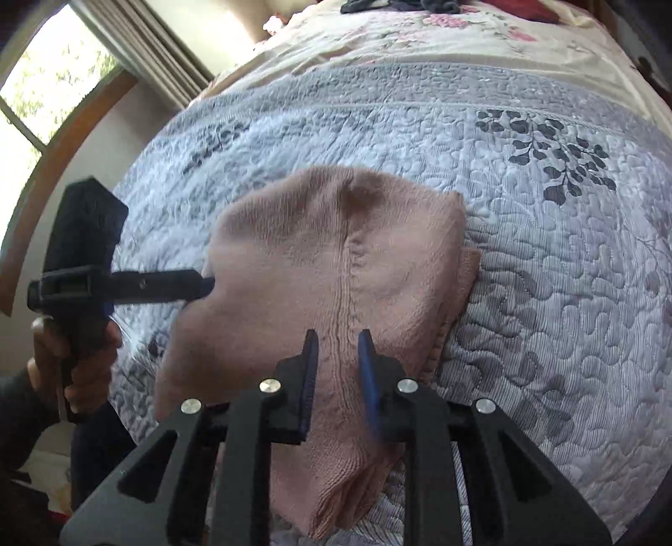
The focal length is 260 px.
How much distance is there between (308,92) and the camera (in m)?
0.441

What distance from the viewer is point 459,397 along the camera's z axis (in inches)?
6.00

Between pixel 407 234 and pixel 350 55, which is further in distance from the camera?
pixel 350 55

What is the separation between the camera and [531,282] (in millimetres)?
161

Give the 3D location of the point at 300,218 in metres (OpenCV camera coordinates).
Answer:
(-0.026, -0.042, 0.184)

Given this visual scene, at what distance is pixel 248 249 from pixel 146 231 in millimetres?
369

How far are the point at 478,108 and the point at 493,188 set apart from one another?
0.573 ft

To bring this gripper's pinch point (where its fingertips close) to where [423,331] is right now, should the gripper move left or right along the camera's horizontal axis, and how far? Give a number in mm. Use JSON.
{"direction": "right", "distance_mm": 48}

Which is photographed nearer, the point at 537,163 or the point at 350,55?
the point at 537,163

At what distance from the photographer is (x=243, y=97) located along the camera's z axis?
541 mm

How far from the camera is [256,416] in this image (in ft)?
0.215

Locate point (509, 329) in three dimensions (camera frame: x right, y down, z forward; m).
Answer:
(0.126, 0.039, 0.156)

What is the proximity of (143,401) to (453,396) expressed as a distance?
36.3 cm

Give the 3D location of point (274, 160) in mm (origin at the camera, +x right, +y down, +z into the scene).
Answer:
(-96, -179, 365)

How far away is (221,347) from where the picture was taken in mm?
170

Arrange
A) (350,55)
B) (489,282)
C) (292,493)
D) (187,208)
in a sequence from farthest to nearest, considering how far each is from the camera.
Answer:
(350,55), (187,208), (489,282), (292,493)

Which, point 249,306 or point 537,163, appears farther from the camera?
point 537,163

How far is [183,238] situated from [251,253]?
23.1 centimetres

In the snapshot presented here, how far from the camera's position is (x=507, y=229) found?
189 mm

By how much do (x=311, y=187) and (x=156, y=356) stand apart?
282 mm

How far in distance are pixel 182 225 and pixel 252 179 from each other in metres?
0.140

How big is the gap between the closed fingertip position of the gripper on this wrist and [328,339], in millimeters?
24

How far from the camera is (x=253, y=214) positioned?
0.197m

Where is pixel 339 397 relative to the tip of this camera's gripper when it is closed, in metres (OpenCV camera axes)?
(0.000, 0.035, 0.011)

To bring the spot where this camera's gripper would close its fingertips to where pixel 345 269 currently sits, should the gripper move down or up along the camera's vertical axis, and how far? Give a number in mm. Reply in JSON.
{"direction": "up", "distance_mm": 41}

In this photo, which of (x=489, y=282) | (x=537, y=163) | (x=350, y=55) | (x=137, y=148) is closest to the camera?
(x=489, y=282)

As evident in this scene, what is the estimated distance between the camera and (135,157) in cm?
99.1
